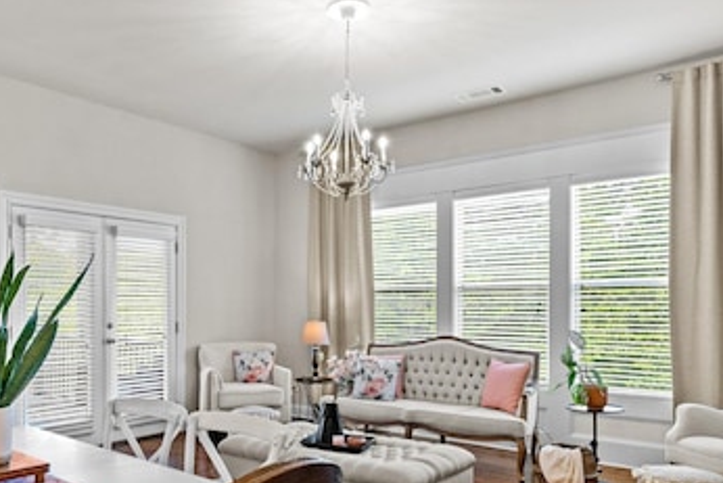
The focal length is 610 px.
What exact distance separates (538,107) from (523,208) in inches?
32.4

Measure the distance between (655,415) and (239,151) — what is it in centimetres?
454

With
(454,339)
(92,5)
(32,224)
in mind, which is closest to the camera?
(92,5)

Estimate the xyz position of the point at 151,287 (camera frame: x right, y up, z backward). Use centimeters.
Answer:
(-196, -43, -549)

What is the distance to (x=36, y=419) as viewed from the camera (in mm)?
4442

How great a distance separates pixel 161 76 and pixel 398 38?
5.84 feet

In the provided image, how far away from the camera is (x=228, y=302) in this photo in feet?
20.6

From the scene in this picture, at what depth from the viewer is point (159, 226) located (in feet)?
18.4

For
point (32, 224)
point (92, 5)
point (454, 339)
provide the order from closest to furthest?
point (92, 5) < point (32, 224) < point (454, 339)

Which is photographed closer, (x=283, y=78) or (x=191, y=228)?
(x=283, y=78)

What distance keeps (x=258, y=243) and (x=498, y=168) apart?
2.63 meters

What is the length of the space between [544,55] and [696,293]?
196 centimetres

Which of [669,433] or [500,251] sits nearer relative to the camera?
[669,433]

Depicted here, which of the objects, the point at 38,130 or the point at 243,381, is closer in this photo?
the point at 38,130

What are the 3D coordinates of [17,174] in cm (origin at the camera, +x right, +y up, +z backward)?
(-262, 51, -449)

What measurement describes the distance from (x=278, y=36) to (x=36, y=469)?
10.4 feet

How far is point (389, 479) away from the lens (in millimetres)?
2962

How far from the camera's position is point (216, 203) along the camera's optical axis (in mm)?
6241

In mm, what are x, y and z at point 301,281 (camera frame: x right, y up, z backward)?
(-667, -445, -6602)

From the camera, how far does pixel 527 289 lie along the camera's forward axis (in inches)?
211

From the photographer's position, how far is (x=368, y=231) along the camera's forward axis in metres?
6.22

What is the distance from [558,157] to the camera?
17.4 feet

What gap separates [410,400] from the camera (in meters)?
5.23
